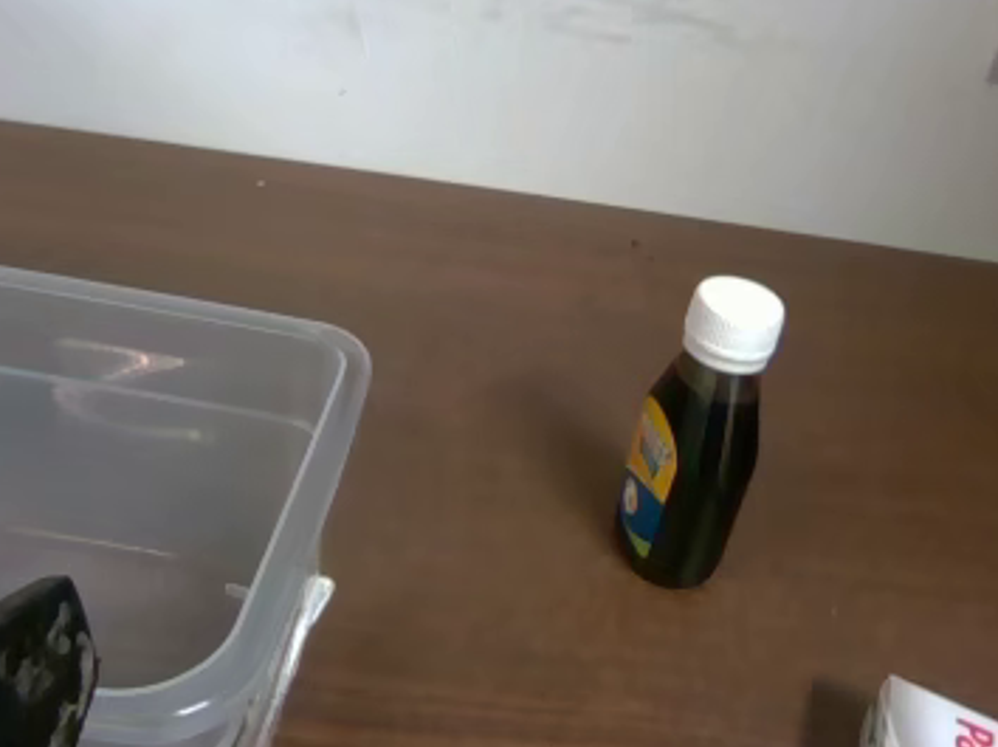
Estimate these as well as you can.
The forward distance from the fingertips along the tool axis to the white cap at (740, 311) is nineteen centimetres.
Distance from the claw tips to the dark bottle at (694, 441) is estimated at twenty-two centimetres.
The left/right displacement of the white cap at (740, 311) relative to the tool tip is seven centimetres to the right.
